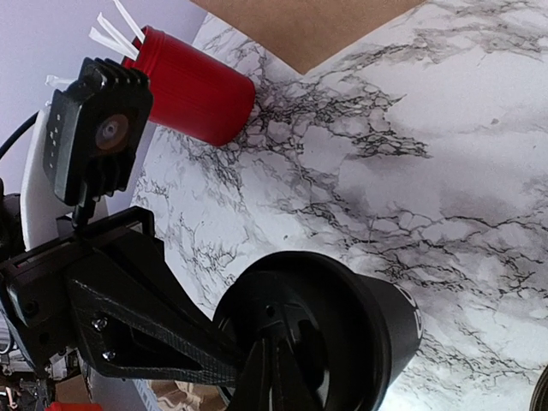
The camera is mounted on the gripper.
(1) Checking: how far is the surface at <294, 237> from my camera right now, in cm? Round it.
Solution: 26 cm.
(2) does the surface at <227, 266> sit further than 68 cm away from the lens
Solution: No.
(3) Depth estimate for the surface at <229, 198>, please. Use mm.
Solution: 347 mm.
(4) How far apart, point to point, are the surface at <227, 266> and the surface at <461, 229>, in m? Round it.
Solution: 0.24 m.
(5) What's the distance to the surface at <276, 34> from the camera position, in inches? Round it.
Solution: 10 in.
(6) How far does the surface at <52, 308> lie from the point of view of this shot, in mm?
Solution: 95 mm.
